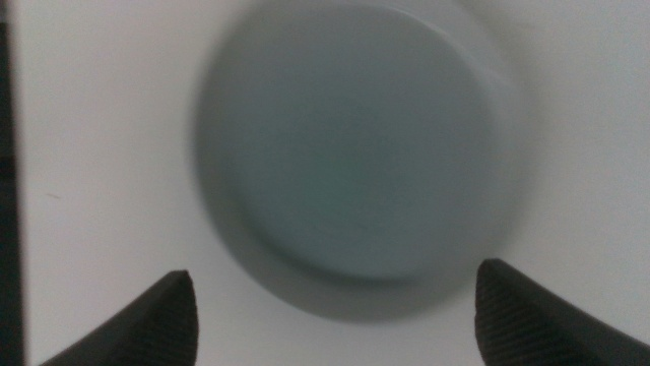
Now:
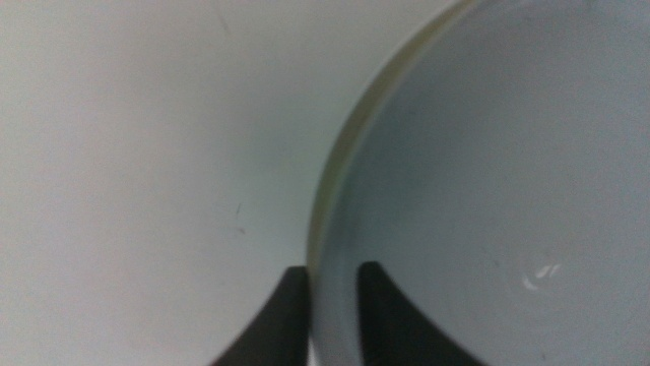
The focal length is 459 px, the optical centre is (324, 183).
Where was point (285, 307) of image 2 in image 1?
on the gripper
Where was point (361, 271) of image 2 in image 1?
on the gripper
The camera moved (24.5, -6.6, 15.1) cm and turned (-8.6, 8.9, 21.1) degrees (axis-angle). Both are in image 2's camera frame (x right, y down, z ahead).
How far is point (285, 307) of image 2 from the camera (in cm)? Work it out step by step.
Match in image 1: it moves with the camera, so can't triangulate
Estimated depth ≈ 9.3 cm
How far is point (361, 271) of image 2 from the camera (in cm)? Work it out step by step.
Match in image 1: it moves with the camera, so can't triangulate
Estimated depth ≈ 11.2 cm
